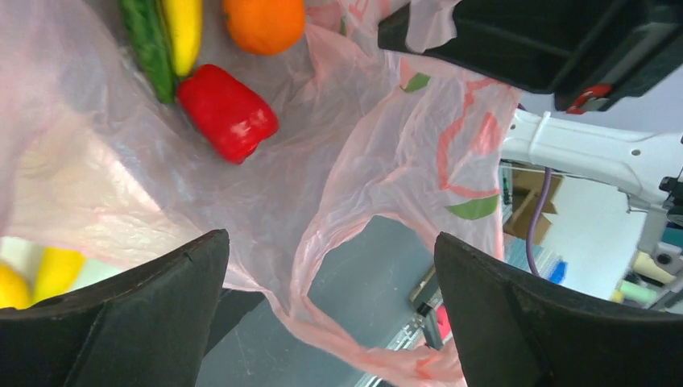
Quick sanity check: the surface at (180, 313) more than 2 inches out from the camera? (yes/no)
yes
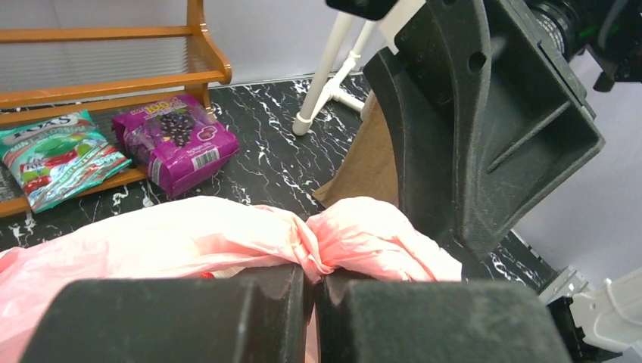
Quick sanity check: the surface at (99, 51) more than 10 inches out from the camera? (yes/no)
yes
